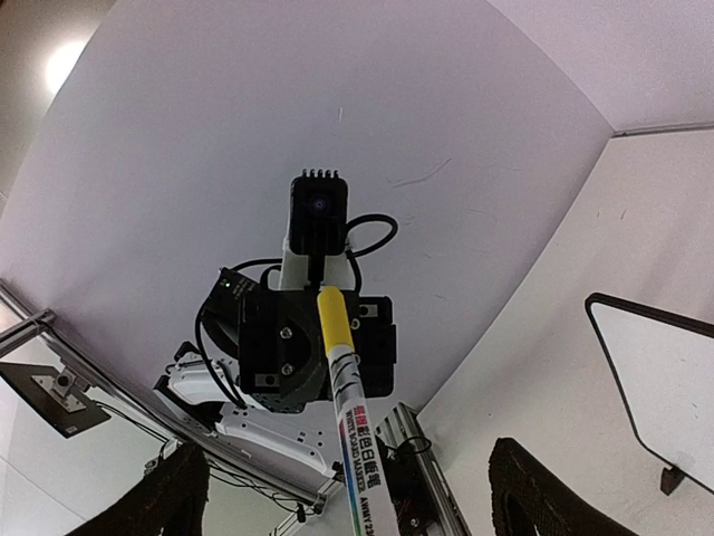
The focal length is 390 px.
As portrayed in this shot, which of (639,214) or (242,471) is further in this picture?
(242,471)

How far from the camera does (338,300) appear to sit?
165mm

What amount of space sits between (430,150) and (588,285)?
35.3 cm

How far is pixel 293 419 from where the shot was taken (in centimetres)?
54.5

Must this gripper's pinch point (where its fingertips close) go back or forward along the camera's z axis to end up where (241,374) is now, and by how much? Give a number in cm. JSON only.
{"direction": "forward", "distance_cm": 14.0}

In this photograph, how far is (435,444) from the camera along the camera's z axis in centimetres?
61.2

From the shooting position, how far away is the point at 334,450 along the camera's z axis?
1.694 feet

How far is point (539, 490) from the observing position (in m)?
0.065

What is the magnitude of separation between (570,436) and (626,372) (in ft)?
0.683

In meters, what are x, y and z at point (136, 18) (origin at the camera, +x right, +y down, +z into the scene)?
(-0.397, -0.469, 0.538)

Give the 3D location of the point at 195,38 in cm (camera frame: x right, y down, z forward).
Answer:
(-27.3, -41.0, 56.4)

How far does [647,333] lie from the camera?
0.188m

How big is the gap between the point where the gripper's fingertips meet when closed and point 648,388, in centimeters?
25.8

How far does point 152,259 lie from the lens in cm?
64.3

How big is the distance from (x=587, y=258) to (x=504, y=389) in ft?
0.833

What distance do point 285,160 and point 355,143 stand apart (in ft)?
0.405

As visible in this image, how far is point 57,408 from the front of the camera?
0.568m

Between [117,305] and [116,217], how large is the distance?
171mm

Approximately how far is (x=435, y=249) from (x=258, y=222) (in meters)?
0.319

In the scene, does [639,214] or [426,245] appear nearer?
[639,214]

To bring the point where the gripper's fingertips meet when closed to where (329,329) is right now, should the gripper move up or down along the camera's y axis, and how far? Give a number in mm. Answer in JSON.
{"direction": "up", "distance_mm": 27}

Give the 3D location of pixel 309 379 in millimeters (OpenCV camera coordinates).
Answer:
(-19, 53, 180)

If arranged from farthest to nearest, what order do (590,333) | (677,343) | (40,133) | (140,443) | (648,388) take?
(140,443) > (40,133) > (590,333) > (648,388) > (677,343)

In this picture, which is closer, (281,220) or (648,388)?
(648,388)

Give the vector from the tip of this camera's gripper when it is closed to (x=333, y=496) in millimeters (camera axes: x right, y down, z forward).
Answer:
(-37, 453, 658)

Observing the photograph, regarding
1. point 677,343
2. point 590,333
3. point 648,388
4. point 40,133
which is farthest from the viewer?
point 40,133

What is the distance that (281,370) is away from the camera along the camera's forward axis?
21.8 centimetres
